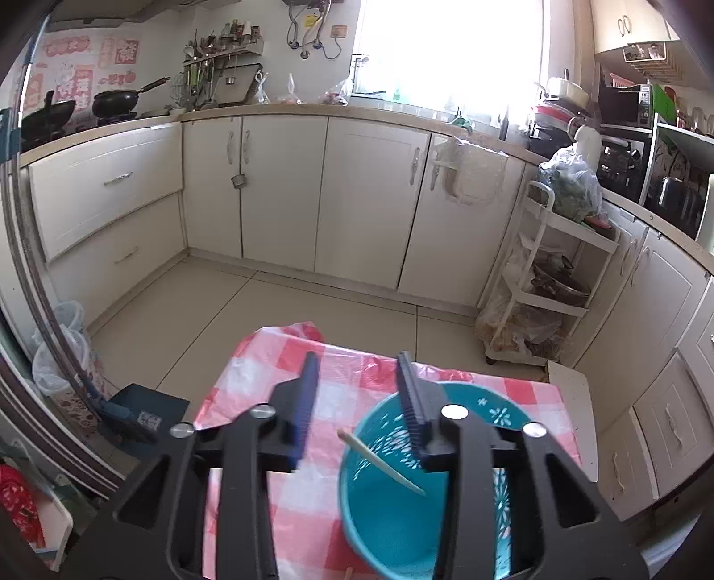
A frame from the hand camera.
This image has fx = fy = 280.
Taking x to grow rightward, would the offset dx = x_centre - x_object for the dustpan seen at [143, 413] be negative or positive? positive
Reading the photo as a north-up map, which of the dustpan seen at [143, 413] or the white shelf trolley seen at [552, 301] would you reach first when walking in from its northern edge? the white shelf trolley
Loading items starting from the right side of the image, is the dustpan seen at [143, 413] loaded before or after the white shelf trolley seen at [552, 301]? after
